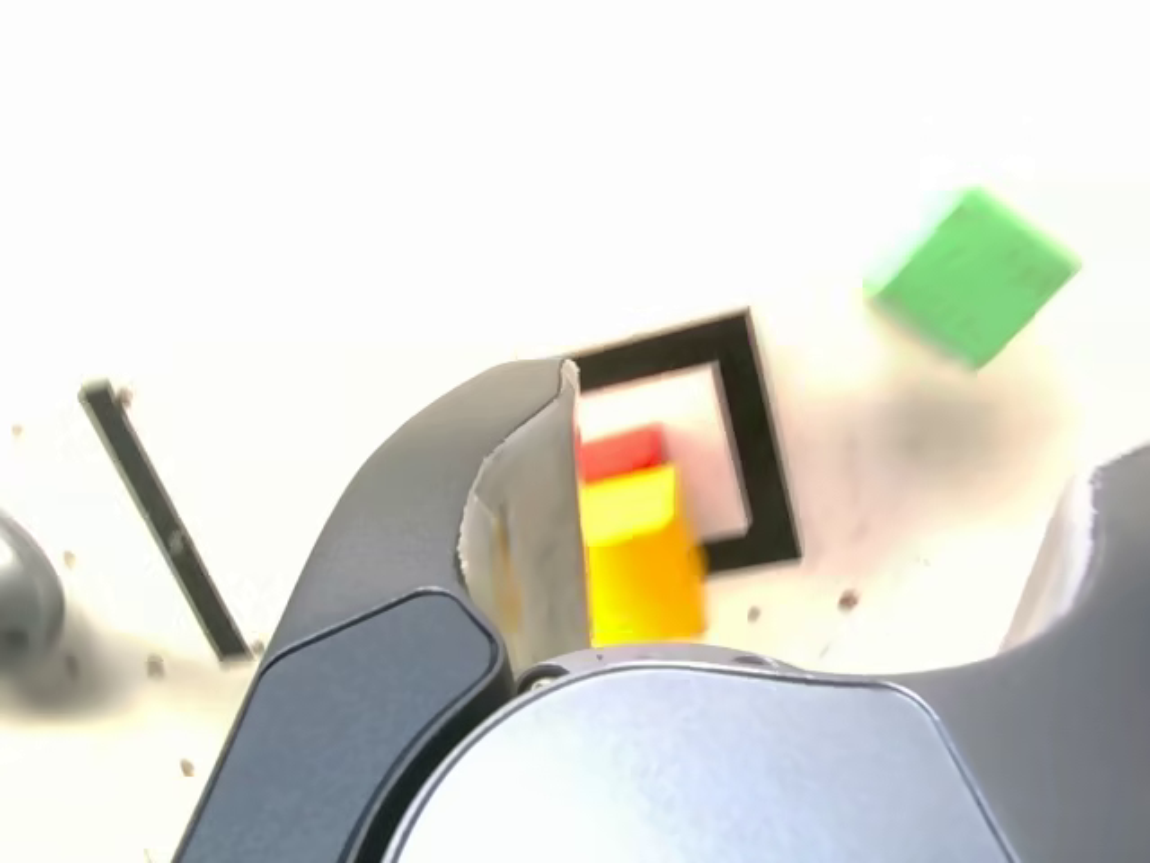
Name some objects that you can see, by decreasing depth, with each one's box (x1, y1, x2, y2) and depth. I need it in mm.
black strip: [79, 381, 250, 660], 310 mm
red block: [579, 424, 667, 482], 262 mm
black strip: [571, 309, 801, 572], 258 mm
yellow block: [580, 466, 706, 645], 229 mm
green cube: [868, 189, 1080, 369], 201 mm

